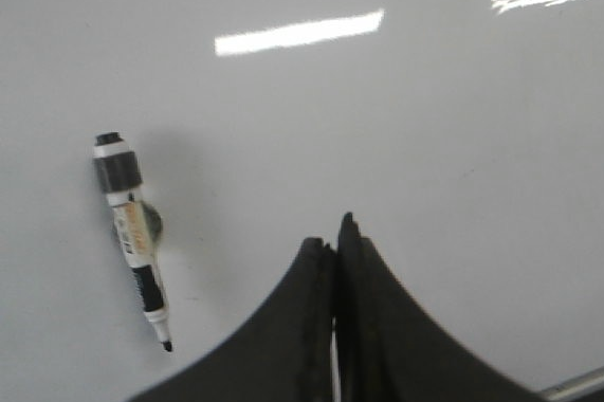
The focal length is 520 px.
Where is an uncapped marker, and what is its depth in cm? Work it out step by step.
Pixel: (133, 225)
Edge pixels: (108, 132), (165, 349)
Size in the image = √((165 − 108)² + (349 − 132)²) = 224 px
Real size ≈ 14.1 cm
Depth = focal length × real size ÷ size in the image = 520 × 14.1 ÷ 224 = 32.7 cm
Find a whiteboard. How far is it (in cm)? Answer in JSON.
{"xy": [476, 160], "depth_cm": 39.8}
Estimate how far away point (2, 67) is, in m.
0.31
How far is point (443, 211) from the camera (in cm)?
39.6
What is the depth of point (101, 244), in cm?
33.5
